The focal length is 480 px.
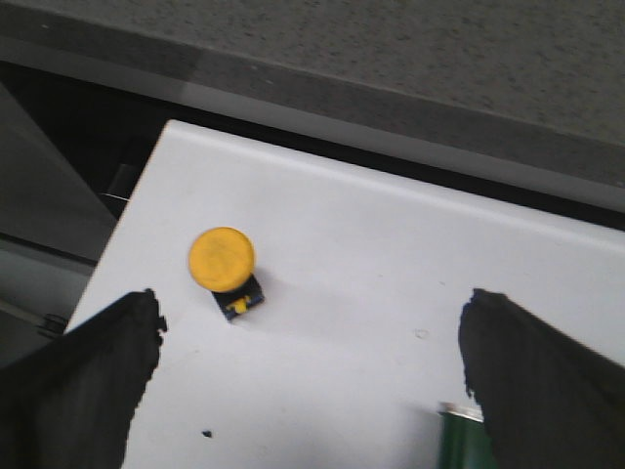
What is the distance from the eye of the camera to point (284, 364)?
0.315m

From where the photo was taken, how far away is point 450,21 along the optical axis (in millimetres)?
324

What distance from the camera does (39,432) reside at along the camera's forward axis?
65mm

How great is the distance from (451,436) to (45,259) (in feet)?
3.674

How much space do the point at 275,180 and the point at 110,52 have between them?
0.148 meters

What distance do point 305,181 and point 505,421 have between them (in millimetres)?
297

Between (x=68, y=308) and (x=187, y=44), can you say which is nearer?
(x=187, y=44)

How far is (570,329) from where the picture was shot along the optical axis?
32.8 centimetres

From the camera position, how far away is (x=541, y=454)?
0.079m

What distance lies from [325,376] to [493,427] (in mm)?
228

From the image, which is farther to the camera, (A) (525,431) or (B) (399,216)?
(B) (399,216)

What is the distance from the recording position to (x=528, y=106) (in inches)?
11.53

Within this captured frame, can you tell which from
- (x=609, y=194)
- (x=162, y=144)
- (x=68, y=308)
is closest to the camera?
(x=609, y=194)

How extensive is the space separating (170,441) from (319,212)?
0.182 metres

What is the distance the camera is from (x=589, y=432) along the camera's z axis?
68 millimetres

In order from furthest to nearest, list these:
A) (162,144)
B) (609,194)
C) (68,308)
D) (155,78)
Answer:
(68,308) → (162,144) → (155,78) → (609,194)

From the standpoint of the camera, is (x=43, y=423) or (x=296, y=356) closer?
(x=43, y=423)

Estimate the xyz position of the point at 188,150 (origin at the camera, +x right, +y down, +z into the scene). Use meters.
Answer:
(-0.101, -0.050, 0.389)

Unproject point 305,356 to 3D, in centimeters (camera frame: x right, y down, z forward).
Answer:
(-0.5, 9.5, 31.8)

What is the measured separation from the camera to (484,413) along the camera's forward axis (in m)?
0.099

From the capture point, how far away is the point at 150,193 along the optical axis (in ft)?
1.218

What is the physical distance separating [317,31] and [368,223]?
140 millimetres

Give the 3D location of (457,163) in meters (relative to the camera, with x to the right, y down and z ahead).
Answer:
(0.108, -0.037, 0.360)
